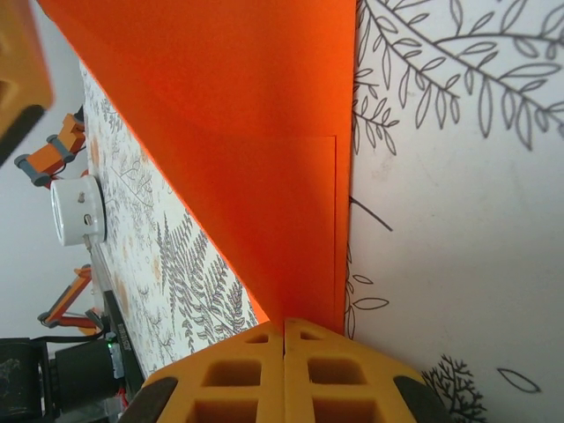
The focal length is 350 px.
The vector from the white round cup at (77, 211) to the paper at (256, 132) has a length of 39.2 cm.
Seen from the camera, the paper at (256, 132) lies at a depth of 7.8 cm.
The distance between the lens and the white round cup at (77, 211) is 39.5 cm.
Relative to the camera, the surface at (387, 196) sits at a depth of 7.0 cm.
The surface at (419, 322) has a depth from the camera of 6.7 cm.
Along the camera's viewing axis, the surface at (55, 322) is 64.9 cm out.
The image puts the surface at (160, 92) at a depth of 7.3 cm.
